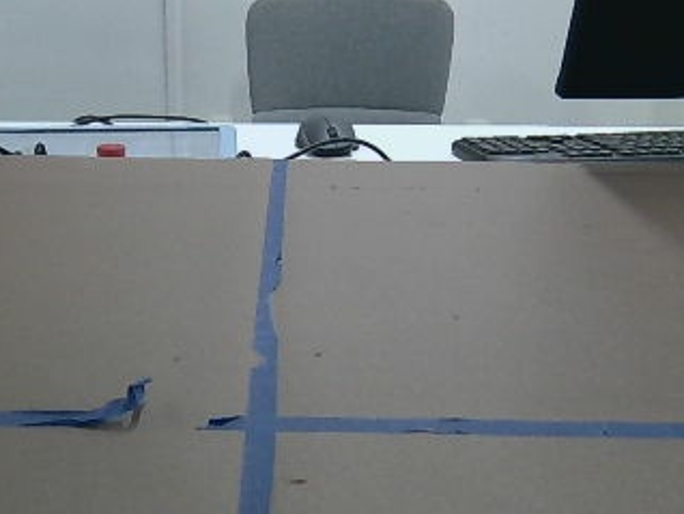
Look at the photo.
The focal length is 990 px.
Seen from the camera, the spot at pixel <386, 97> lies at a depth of 220.1 centimeters.
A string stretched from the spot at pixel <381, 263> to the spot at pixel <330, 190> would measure 14.6 centimeters.
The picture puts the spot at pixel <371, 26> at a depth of 216.0 centimeters.
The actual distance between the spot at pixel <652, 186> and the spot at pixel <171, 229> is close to 31.8 centimeters.
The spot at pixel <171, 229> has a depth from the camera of 54.5 centimeters.
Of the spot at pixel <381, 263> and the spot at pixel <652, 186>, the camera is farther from the spot at pixel <652, 186>.
